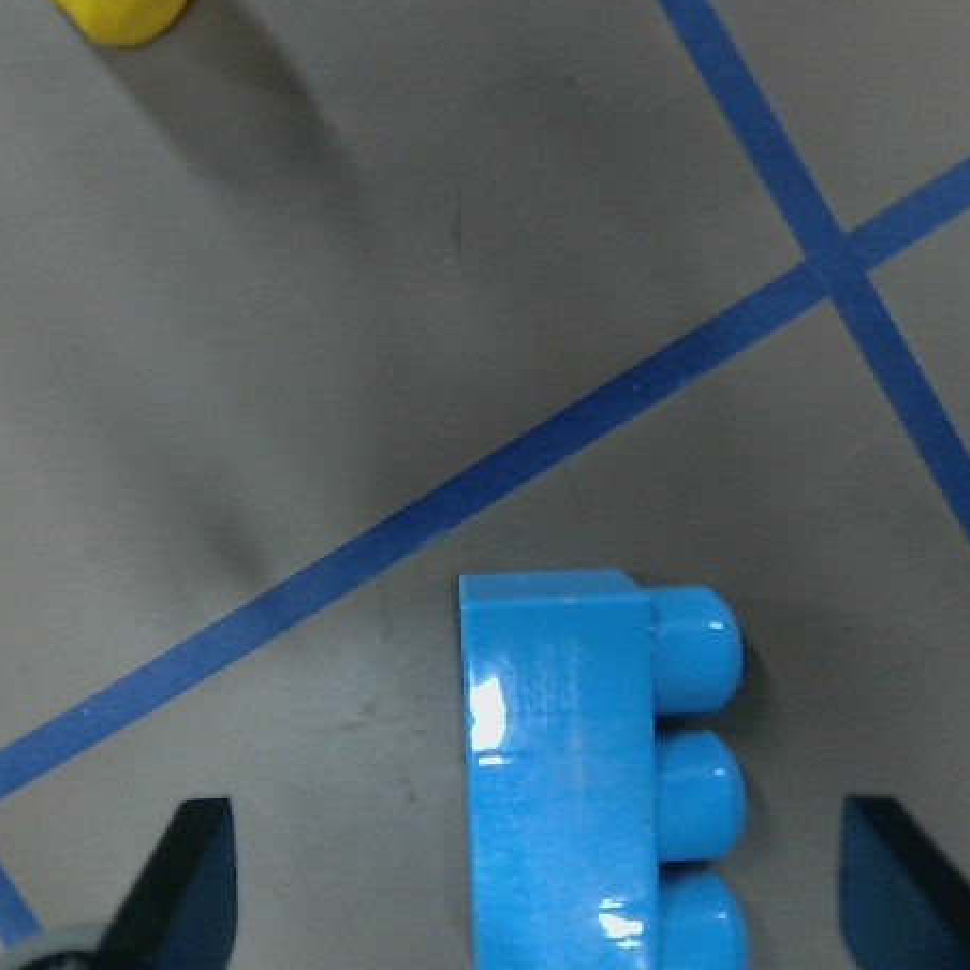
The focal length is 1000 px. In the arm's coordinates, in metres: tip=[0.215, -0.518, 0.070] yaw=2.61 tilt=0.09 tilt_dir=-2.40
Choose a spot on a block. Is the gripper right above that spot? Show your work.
Block: at (559, 777)
Spot straight below the gripper: (526, 741)
Offset right in the image: about 0.007 m
Offset up in the image: about -0.008 m
Image right, in the arm's axes = (cos(yaw), sin(yaw)) = (cos(2.61), sin(2.61)) = (-0.862, 0.507)
Image up, in the arm's axes = (-sin(yaw), cos(yaw)) = (-0.507, -0.862)
Move = offset right * image right + offset up * image up = 0.007 * (-0.862, 0.507) + (-0.008) * (-0.507, -0.862) = (-0.002, 0.010) m
New position = tip + move = (0.215, -0.518) + (-0.002, 0.010) = (0.213, -0.508) m
Distance to move = sqrt((-0.002)^2 + 0.010^2) = 0.010 m
Lined up (within 0.02 m)? 0.010 < 0.02, so yes
